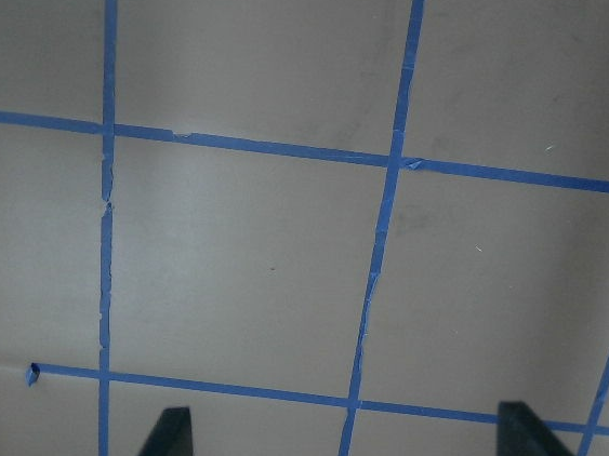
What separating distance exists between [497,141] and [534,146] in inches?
1.27

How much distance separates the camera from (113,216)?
44.3cm

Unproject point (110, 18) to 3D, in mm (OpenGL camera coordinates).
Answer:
(-155, 167, -402)

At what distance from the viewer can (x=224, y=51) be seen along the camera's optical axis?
0.41m

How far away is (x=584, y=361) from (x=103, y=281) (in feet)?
1.49

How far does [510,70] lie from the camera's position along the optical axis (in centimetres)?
40.6

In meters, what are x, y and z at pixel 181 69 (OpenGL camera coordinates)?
(-0.101, 0.129, -0.411)

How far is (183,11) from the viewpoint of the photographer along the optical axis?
0.40 meters

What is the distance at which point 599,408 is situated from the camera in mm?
482

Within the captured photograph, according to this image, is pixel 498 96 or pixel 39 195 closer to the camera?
pixel 498 96

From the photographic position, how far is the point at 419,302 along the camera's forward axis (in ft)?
1.50

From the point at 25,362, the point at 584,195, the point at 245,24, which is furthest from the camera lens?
the point at 25,362

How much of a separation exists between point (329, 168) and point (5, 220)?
0.29m

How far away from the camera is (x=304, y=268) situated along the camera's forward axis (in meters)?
0.45

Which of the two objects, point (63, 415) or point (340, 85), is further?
point (63, 415)

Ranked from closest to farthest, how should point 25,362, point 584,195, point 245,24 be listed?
point 245,24, point 584,195, point 25,362

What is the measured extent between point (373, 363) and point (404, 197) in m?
0.16

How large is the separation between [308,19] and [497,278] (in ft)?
0.90

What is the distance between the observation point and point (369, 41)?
0.40 meters

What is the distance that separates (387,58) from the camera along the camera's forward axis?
0.41 meters

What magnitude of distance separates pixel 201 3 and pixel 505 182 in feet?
0.95

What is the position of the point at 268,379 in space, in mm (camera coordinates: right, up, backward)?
(-34, -147, -482)
